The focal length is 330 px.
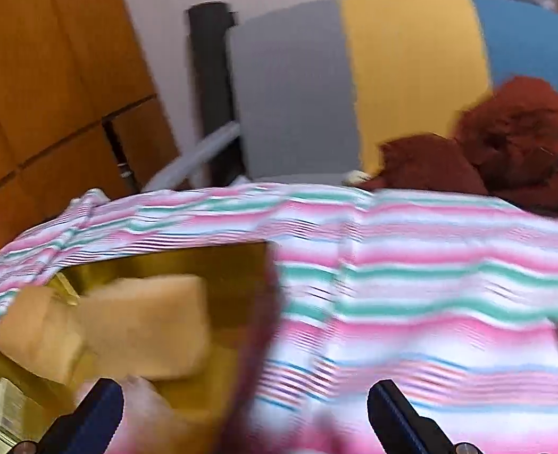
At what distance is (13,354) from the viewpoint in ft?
0.635

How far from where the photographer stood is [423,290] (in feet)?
0.801

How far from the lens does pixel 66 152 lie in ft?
2.969

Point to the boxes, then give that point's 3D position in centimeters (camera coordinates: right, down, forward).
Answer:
[146, 327], at (-7.6, 5.6, 16.9)

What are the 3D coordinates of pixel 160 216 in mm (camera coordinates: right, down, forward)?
(-170, -19, 456)

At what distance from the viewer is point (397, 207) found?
36.2 centimetres

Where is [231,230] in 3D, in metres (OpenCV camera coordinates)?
(-0.055, 0.004, 0.380)

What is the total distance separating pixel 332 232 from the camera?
1.106 feet

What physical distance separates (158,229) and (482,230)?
39.1cm

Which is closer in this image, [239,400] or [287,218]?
[239,400]

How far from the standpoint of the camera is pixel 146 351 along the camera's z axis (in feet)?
0.565

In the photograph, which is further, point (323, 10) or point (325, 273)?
point (323, 10)

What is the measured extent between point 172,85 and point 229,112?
44.5 centimetres

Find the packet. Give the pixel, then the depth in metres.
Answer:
(2,418), 0.164 metres

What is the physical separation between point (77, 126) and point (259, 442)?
113.8 cm

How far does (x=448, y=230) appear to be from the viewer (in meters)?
0.307

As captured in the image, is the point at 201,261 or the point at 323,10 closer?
the point at 201,261

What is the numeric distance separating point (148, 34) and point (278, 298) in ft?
4.679

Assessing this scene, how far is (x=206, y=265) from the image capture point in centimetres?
27.7
